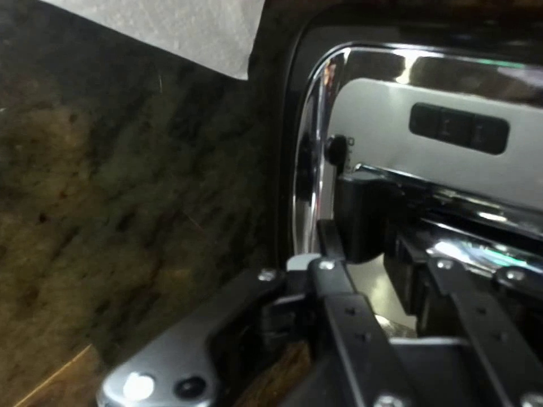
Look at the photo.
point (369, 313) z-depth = 97 millimeters
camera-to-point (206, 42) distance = 188 millimeters
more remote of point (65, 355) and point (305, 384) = point (65, 355)
